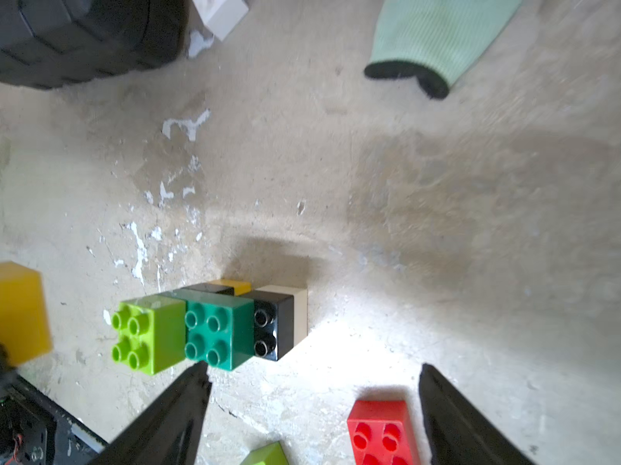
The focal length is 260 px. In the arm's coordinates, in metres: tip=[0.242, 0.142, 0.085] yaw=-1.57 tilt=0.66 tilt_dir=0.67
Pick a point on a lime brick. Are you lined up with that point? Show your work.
Lime brick: at (148, 318)
Spot straight below the gripper: (362, 322)
Error right in the picture ≈ -0.090 m
Error up in the picture ≈ 0.011 m
Picture right, in the arm's axes = (cos(yaw), sin(yaw)) = (cos(-1.57), sin(-1.57)) = (0.001, -1.000)
Picture up, in the arm's axes = (-sin(yaw), cos(yaw)) = (1.000, 0.001)
Move = error right · picture right + error up · picture up = -0.090 · (0.001, -1.000) + 0.011 · (1.000, 0.001) = (0.011, 0.090) m
Target = tip + move = (0.242, 0.142) + (0.011, 0.090) = (0.253, 0.232) m
Distance to move = √(0.011² + 0.090²) = 0.091 m
Lined up (within 0.02 m)? 0.091 ≥ 0.02, so no
